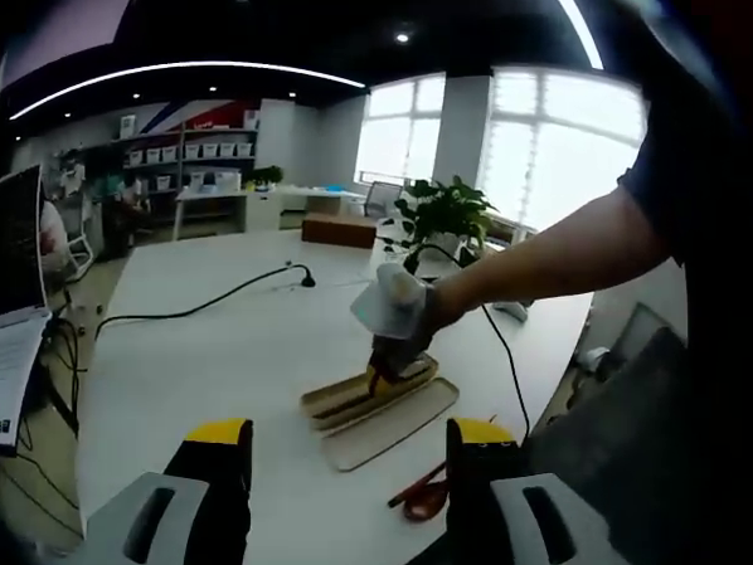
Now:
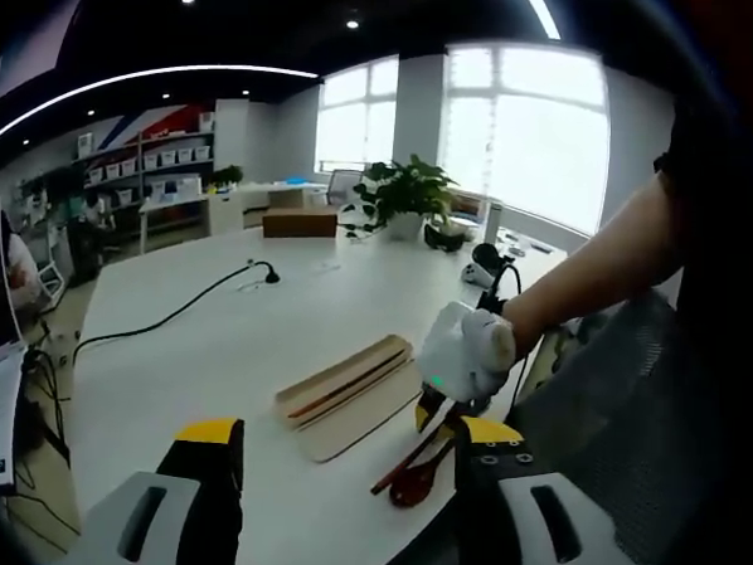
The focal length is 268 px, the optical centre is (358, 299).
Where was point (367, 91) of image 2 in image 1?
[412, 106]
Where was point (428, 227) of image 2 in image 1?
[464, 249]
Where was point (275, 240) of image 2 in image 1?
[312, 245]
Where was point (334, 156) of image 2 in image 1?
[374, 168]
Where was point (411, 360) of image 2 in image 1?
[435, 378]
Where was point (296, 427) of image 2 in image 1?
[321, 433]
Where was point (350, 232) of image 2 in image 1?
[388, 246]
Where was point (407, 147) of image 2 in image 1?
[448, 167]
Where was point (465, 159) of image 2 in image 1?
[504, 184]
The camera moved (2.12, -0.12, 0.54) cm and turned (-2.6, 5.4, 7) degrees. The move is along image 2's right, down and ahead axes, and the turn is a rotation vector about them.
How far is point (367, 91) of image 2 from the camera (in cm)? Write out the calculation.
Same point in image 1: (412, 106)
Lens distortion: too large to triangulate
Depth ~ 294.8 cm
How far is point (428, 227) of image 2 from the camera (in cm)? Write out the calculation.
Same point in image 1: (464, 249)
Lens distortion: too large to triangulate
Depth ~ 106.2 cm
